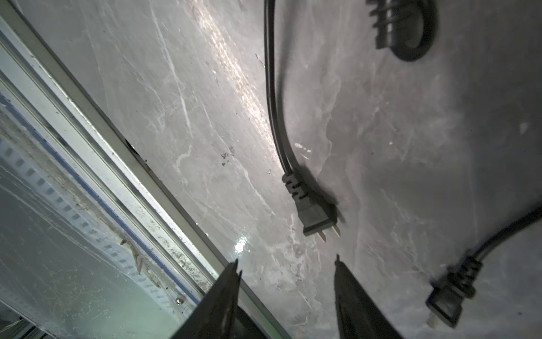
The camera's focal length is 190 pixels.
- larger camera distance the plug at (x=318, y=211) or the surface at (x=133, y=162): The surface at (x=133, y=162).
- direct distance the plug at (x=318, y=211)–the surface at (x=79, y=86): 195 mm.
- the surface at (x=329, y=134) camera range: 118 mm.
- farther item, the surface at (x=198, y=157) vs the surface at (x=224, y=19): The surface at (x=198, y=157).
